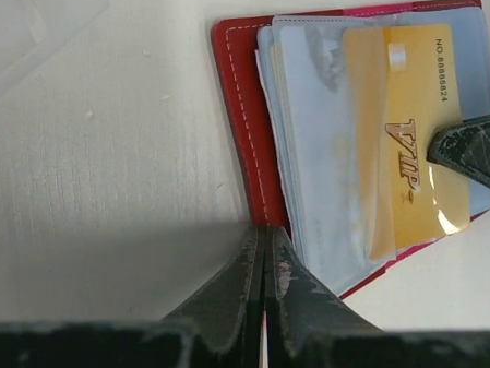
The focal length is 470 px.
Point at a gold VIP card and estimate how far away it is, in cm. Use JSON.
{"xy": [401, 56], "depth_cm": 17.7}
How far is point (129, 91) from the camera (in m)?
0.123
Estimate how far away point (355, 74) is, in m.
0.164
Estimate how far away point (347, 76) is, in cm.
16.1
